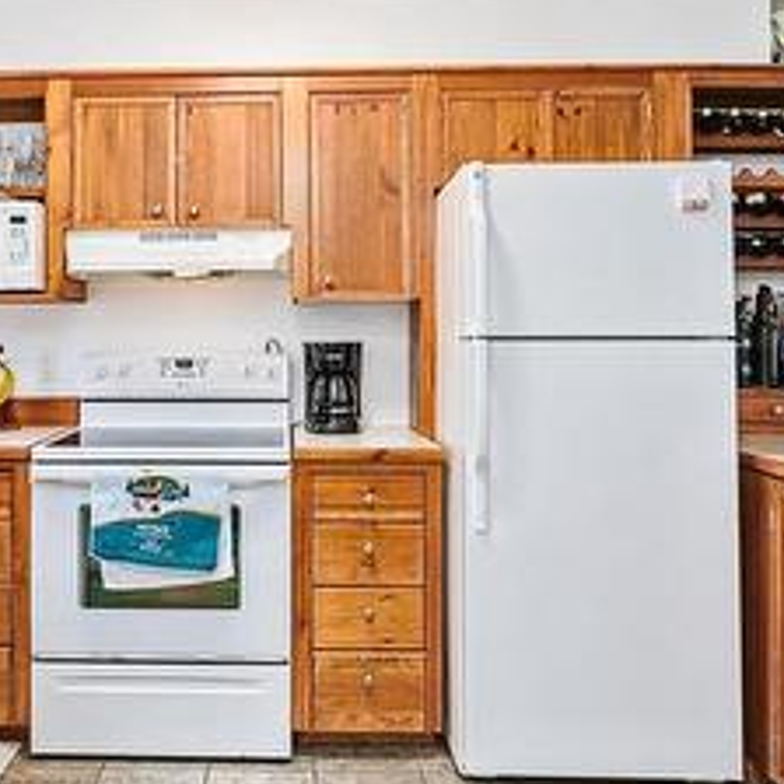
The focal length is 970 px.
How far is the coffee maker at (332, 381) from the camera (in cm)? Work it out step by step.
Edge pixels: (332, 341), (332, 434)
True span: about 32.8 cm
Apparent span = 434 - 341 = 93 px
Distance = focal length * true span / apparent span = 970 * 32.8 / 93 = 342.1 cm
